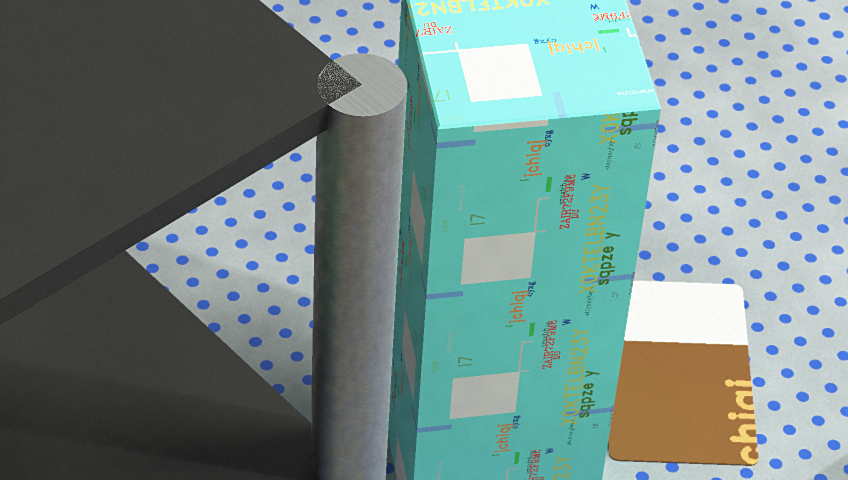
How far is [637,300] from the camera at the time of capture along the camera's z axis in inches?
38.32

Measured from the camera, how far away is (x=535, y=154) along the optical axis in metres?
0.758

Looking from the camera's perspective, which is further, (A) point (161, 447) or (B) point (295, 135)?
(A) point (161, 447)

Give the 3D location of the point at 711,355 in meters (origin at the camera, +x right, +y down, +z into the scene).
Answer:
(0.107, 0.043, 0.957)

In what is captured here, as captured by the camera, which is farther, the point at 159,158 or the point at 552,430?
the point at 552,430

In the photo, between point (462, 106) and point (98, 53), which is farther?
point (462, 106)

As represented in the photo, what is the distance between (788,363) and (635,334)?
2.27 inches

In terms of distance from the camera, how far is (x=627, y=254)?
799mm

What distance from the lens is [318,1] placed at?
3.538 ft

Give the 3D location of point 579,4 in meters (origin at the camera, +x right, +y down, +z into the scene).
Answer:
(0.047, -0.072, 0.780)

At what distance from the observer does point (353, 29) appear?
3.504ft

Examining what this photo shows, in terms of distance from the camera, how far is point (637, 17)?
108.1 centimetres

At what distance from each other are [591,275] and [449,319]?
0.153 ft

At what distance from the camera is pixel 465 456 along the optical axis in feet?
2.830

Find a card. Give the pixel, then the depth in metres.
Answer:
[684, 378], 0.949 metres

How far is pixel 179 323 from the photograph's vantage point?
0.754 metres

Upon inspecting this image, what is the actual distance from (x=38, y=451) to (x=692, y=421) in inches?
11.72

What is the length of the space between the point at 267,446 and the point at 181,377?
0.035 meters
